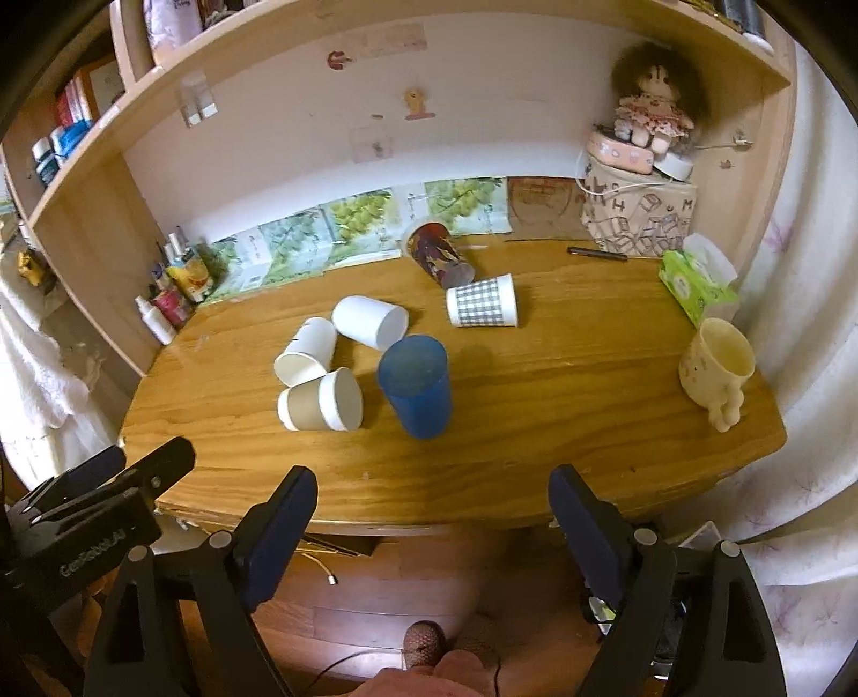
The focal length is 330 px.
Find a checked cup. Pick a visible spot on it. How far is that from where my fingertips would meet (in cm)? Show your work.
Where the fingertips would meet: pixel (436, 469), depth ≈ 12.9 cm
Checked cup: pixel (481, 307), depth ≈ 40.3 cm
Forward = object depth - fingertip depth = 40.3 - 12.9 = 27.4 cm
Right of the fingertips ≈ 5.8 cm
Down from the fingertips ≈ -12.4 cm
Total distance = sqrt(forward^2 + right^2 + down^2) = sqrt(27.4^2 + 5.8^2 + (-12.4)^2) = 30.6 cm
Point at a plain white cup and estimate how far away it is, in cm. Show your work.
Position in the image: (370, 322)
Edges: (359, 343), (379, 300)
Span in pixels = sqrt((379 - 359)^2 + (343 - 300)^2) = 47 px
Actual span ≈ 6.2 cm
Depth = focal length * actual span / span in pixels = 330 * 6.2 / 47 = 43.5 cm
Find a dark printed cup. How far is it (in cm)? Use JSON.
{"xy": [438, 259], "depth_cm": 46.4}
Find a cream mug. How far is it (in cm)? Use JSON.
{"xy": [716, 370], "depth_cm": 27.0}
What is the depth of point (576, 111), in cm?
40.5
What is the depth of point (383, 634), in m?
0.79
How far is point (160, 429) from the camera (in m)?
0.42
